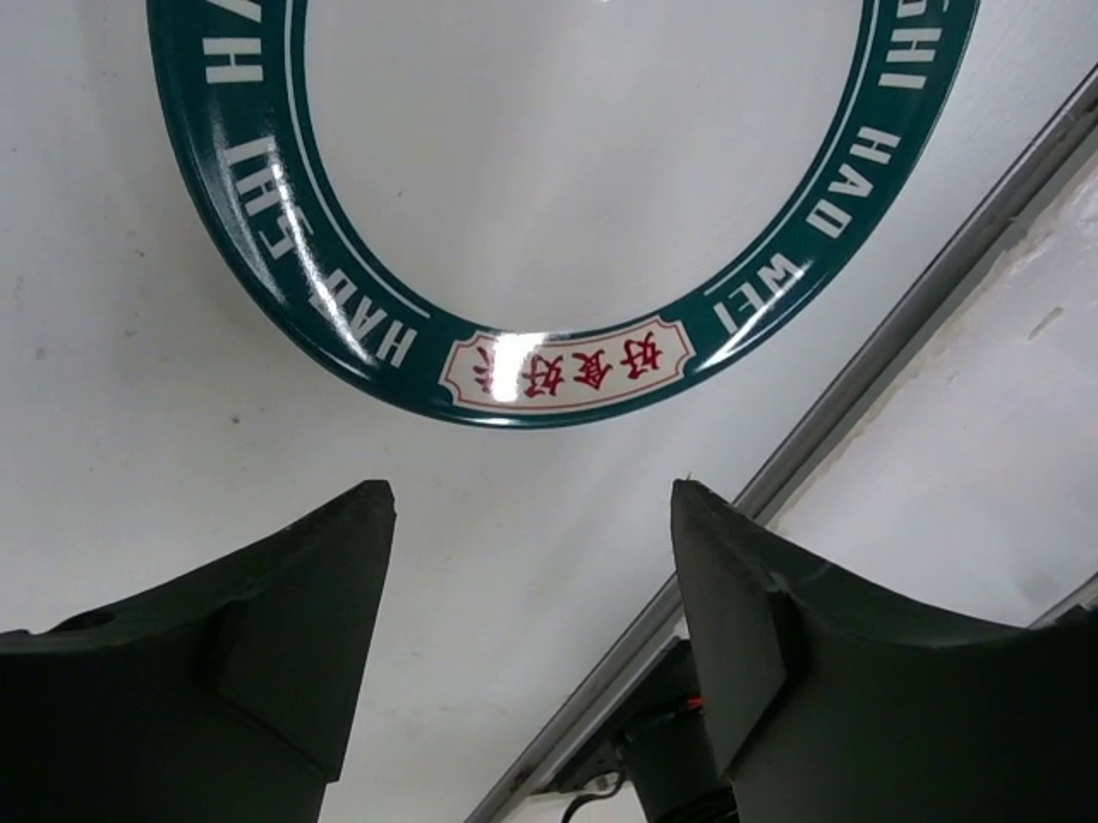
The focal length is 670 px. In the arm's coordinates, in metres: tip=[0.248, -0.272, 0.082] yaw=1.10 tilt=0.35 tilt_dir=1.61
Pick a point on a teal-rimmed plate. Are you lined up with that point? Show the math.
Teal-rimmed plate: at (567, 172)
Where the gripper would land: (471, 349)
Offset right in the picture ≈ 0.031 m
Offset up in the picture ≈ 0.045 m
Picture right, in the arm's axes = (cos(yaw), sin(yaw)) = (cos(1.10), sin(1.10)) = (0.454, 0.891)
Picture up, in the arm's axes = (-sin(yaw), cos(yaw)) = (-0.891, 0.454)
Move = offset right · picture right + offset up · picture up = 0.031 · (0.454, 0.891) + 0.045 · (-0.891, 0.454) = (-0.026, 0.048) m
Goal = tip + move = (0.248, -0.272) + (-0.026, 0.048) = (0.222, -0.224) m
Distance to move = √((-0.026)² + 0.048²) = 0.055 m
Lined up (within 0.02 m)? 0.055 ≥ 0.02, so no
